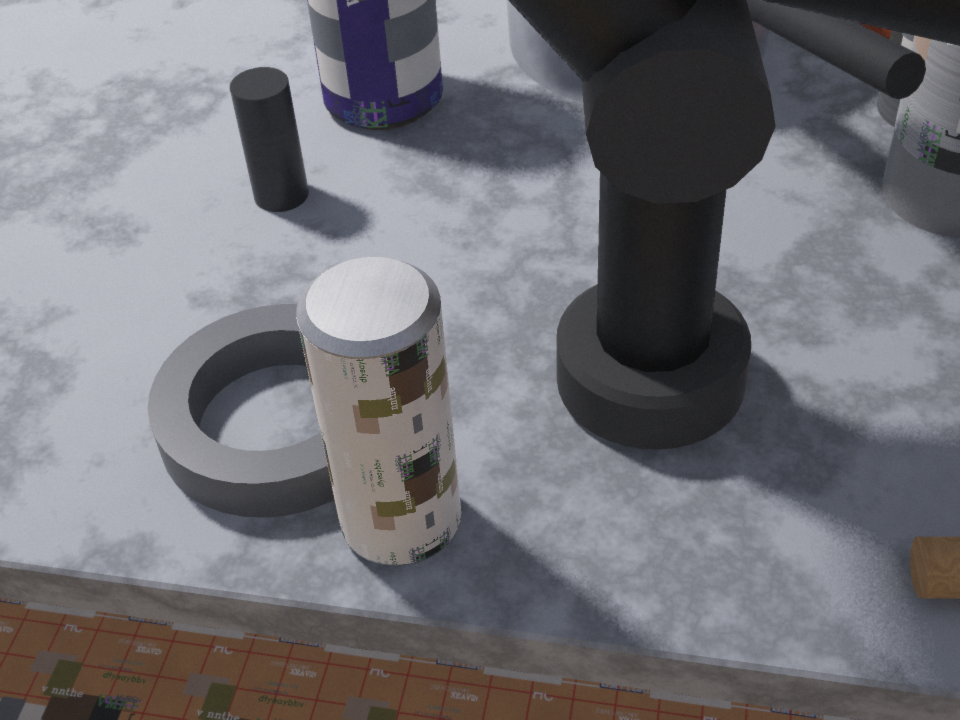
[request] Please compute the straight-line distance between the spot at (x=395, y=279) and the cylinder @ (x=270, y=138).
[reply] about 241 mm
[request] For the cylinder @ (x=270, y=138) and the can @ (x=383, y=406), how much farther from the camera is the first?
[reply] about 213 mm
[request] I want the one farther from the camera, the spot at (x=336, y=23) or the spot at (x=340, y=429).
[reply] the spot at (x=336, y=23)
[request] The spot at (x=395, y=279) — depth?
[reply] about 472 mm
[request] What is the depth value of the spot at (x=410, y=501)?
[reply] about 511 mm
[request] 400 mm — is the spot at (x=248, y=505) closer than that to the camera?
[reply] no
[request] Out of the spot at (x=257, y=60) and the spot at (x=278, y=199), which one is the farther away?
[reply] the spot at (x=257, y=60)
